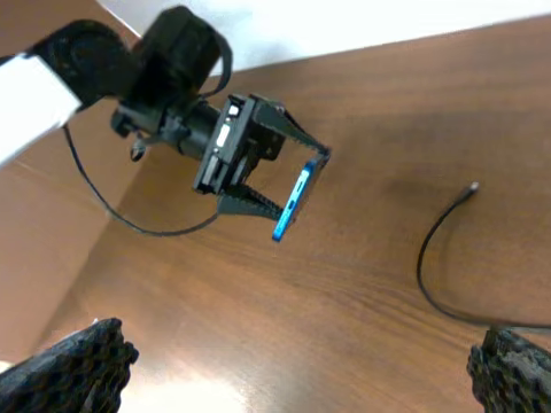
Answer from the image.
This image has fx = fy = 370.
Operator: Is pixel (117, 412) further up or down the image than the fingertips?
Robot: In the image, pixel (117, 412) appears further down.
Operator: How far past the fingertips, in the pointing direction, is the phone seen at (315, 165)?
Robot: About 10.6 in, forward only.
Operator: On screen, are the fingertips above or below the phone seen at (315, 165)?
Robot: In the image, the fingertips are below the phone seen at (315, 165).
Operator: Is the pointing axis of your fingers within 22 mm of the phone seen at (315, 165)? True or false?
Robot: false
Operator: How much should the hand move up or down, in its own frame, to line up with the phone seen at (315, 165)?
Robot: Move the gripper 1.7 in down.
